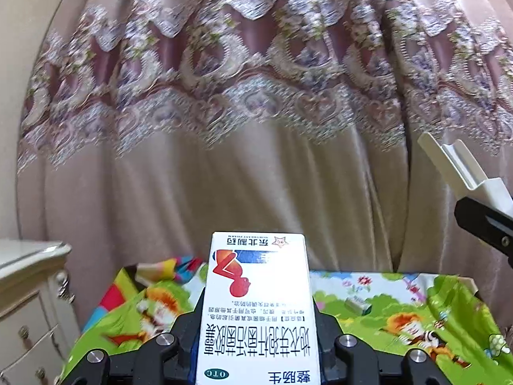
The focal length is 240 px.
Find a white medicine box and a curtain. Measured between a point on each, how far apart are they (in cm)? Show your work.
White medicine box: at (257, 311), depth ≈ 8.4 cm
Curtain: at (259, 115), depth ≈ 62.4 cm
Offset in the image plane ≈ 34.7 cm
Depth offset = 62.4 − 8.4 = 54.0 cm
Distance = √(offset in the image plane² + depth offset²) = √(34.7² + 54.0²) = 64.2 cm
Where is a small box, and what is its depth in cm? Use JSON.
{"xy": [357, 306], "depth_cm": 58.1}
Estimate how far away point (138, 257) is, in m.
0.68
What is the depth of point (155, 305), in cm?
50.7
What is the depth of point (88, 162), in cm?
62.4
